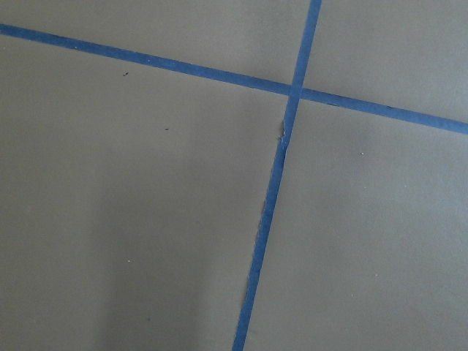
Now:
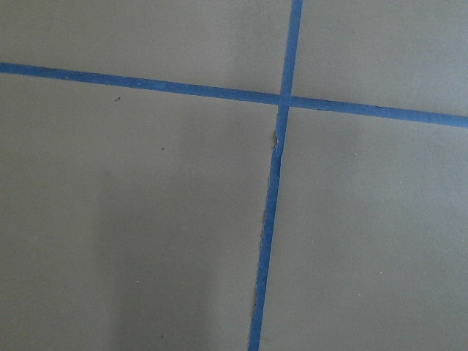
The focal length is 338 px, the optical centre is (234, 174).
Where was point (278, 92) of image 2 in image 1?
[290, 82]
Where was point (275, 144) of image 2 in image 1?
[281, 135]
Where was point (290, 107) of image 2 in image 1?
[301, 99]
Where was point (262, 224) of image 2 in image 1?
[261, 215]
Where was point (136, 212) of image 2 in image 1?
[134, 191]
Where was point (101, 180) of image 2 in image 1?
[101, 156]
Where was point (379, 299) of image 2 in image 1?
[371, 301]
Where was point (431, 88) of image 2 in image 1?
[445, 93]
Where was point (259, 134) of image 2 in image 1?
[266, 123]
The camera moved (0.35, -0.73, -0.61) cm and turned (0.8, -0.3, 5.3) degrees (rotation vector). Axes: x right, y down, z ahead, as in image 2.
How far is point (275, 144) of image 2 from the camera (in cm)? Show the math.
In image 1: (281, 135)
Lens distortion: small
Without the rotation = (281, 135) rotated by (-0.8, 0.3, -5.3) degrees = (279, 135)
Shift in y = 135 - 144 = -9 px, too small to triangulate
Depth by eye: about 32.4 cm
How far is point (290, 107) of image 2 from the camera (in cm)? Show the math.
In image 1: (301, 99)
Lens distortion: small
Without the rotation = (301, 99) rotated by (-0.8, 0.3, -5.3) degrees = (296, 98)
Shift in y = 98 - 107 = -9 px, too small to triangulate
Depth by eye: about 32.4 cm
